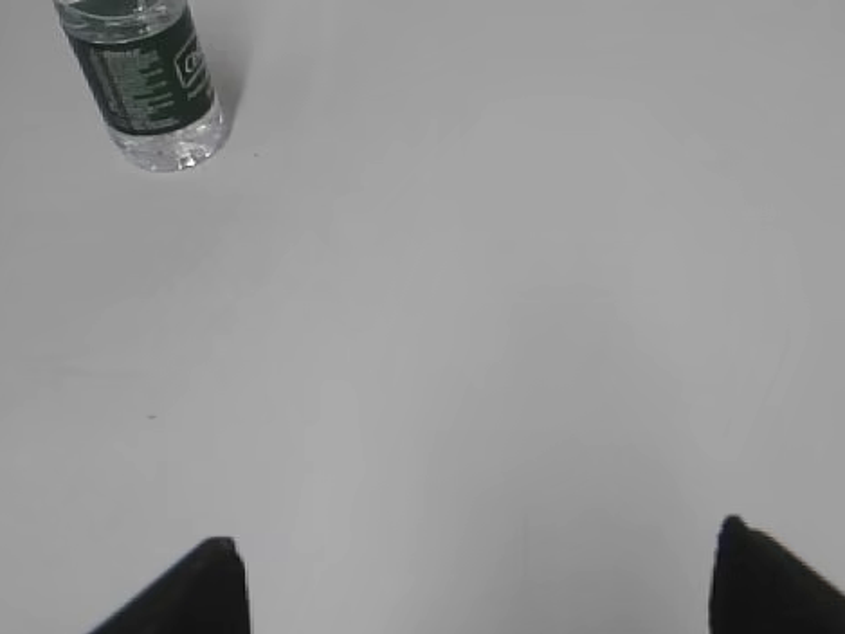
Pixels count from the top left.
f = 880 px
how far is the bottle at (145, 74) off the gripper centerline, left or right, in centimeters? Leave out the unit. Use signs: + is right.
-15.6
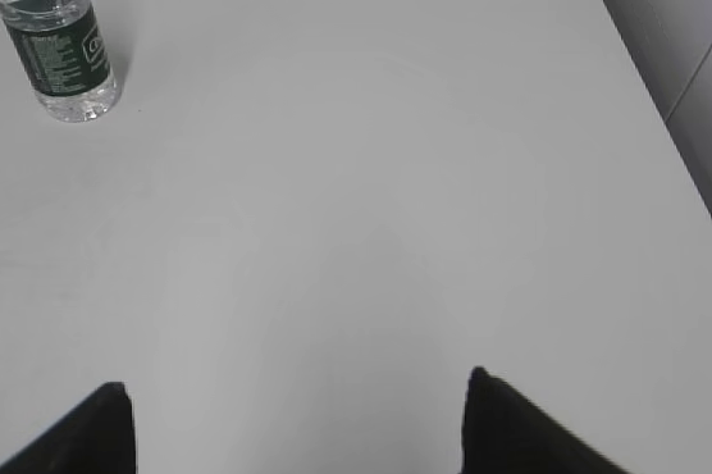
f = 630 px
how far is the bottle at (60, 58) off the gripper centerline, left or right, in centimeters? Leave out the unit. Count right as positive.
-15.7
